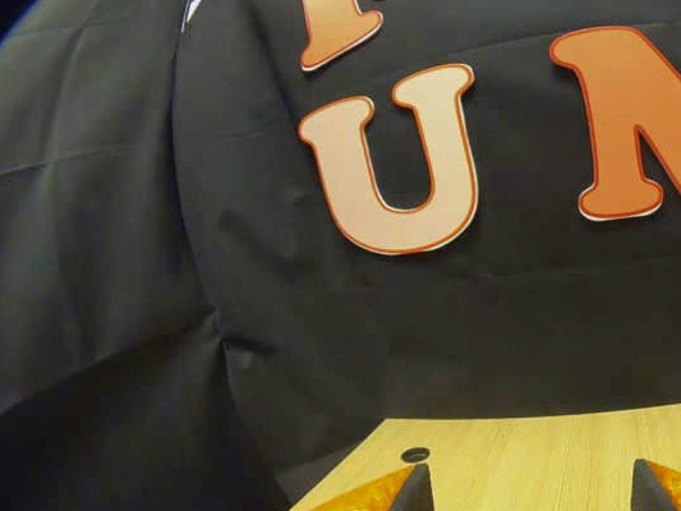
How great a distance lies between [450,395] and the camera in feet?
2.13

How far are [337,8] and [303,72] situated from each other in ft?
0.49

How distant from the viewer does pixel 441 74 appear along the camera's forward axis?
1.813 ft

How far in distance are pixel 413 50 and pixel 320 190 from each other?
0.32 meters

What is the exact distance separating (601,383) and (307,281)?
556 millimetres

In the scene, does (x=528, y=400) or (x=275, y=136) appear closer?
(x=528, y=400)

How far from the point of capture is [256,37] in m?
0.79

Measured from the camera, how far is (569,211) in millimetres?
482

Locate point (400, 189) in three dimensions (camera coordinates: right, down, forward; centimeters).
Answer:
(8.9, -11.5, 62.9)

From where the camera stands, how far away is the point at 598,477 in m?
0.38

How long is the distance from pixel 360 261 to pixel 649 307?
1.532 ft

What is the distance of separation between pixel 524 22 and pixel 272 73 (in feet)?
1.64

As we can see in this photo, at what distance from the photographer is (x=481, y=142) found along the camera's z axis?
53.9 cm

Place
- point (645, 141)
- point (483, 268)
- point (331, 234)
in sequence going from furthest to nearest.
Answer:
1. point (331, 234)
2. point (483, 268)
3. point (645, 141)

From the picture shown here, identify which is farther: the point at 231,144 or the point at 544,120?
the point at 231,144

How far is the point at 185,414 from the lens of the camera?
0.66 meters

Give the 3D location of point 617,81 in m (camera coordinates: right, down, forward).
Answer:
(0.326, -0.278, 0.402)

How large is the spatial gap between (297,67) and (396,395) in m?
0.72

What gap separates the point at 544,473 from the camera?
43.6 cm

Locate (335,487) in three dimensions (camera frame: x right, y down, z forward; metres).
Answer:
(-0.047, 0.407, 0.568)

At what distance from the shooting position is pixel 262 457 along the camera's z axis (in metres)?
0.74

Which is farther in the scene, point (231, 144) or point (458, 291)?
point (231, 144)

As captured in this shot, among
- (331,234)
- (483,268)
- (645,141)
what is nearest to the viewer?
(645,141)
